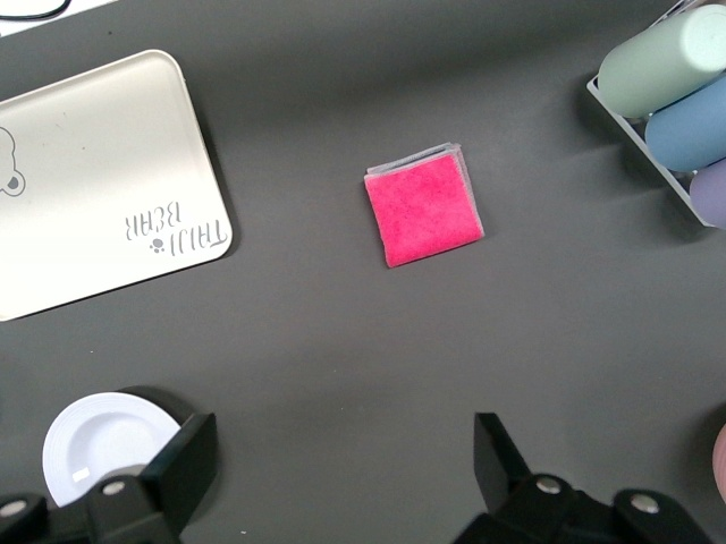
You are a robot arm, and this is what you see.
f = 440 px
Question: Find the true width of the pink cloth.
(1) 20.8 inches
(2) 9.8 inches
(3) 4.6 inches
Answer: (3) 4.6 inches

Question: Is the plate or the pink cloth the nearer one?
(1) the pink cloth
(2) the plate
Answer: (1) the pink cloth

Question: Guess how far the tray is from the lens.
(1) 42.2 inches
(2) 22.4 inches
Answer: (2) 22.4 inches

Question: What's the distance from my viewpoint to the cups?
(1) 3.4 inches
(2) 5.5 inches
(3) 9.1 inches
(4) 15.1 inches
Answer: (4) 15.1 inches

